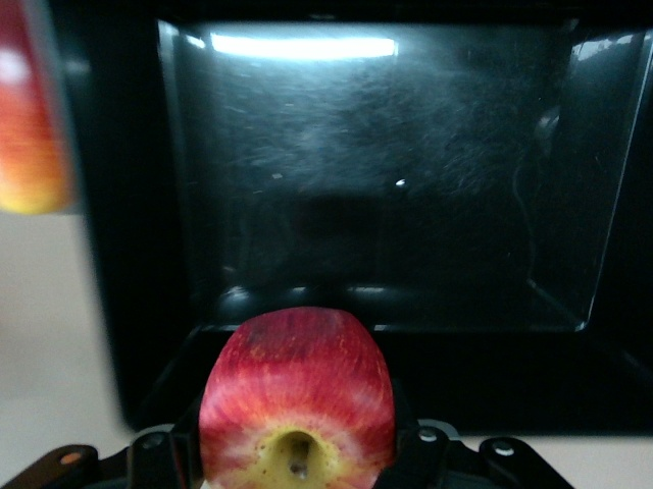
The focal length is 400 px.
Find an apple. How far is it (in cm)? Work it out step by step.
Location: (298, 406)
Edges: (203, 397), (392, 397)
Span in pixels = 392 - 203 = 189 px
Real span ≈ 6.1 cm
Depth = focal length * real span / span in pixels = 400 * 6.1 / 189 = 12.9 cm
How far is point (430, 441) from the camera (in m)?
0.109
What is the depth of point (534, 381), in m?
0.251
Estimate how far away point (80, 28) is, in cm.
17.2
